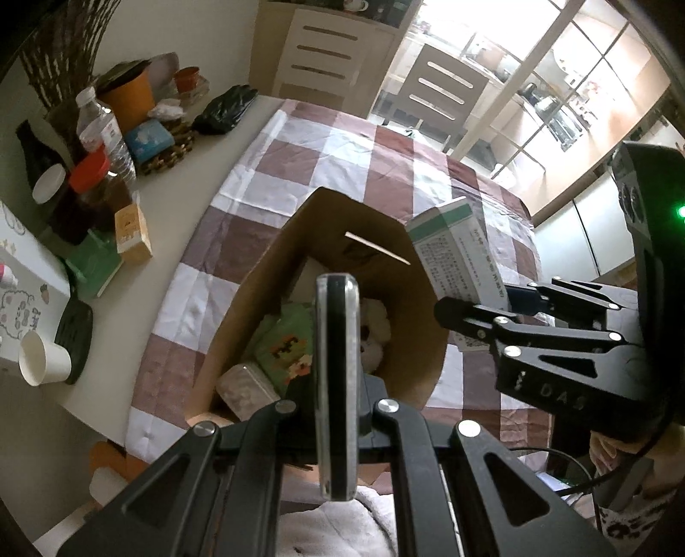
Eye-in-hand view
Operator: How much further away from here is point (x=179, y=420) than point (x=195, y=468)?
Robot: Approximately 8.1 inches
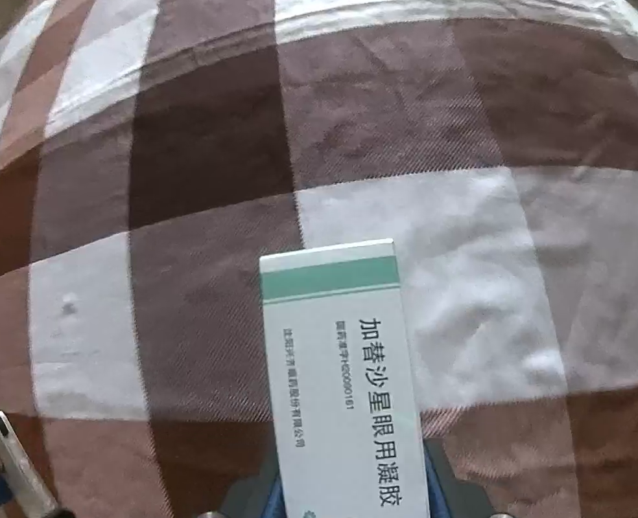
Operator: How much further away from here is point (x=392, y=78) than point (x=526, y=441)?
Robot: Approximately 2.4 inches
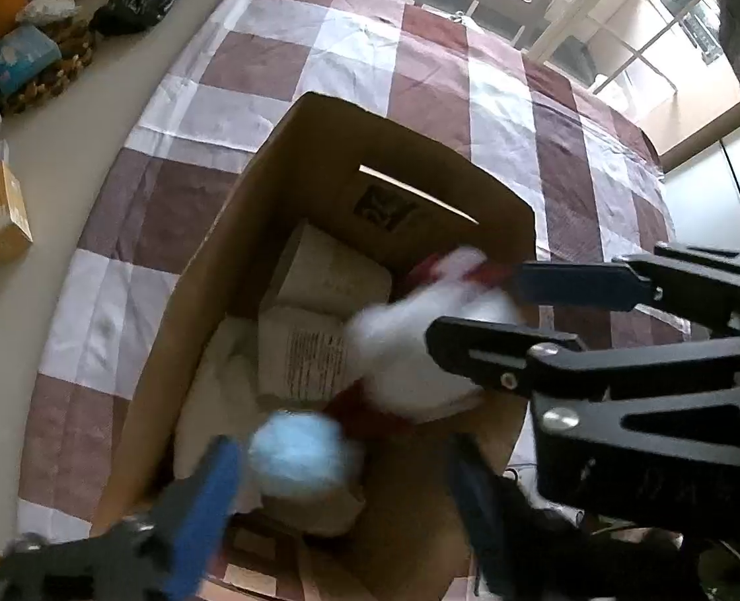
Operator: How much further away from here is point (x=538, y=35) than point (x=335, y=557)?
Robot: Approximately 31.2 inches
